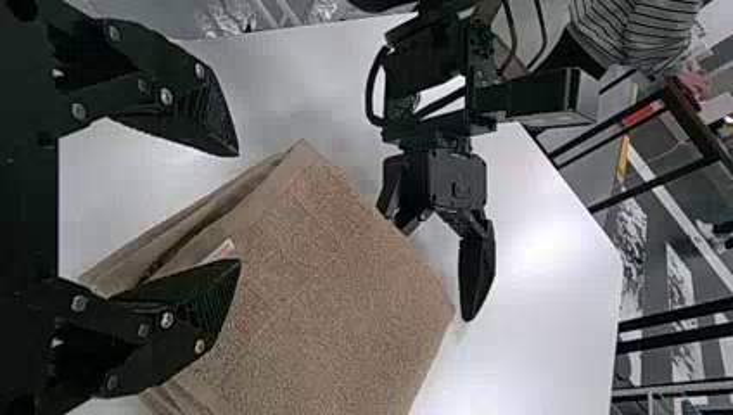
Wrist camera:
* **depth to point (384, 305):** 26.7cm
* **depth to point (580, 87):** 22.7cm
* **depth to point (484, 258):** 35.8cm
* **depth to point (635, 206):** 372.1cm
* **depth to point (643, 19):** 138.7cm
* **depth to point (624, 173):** 405.9cm
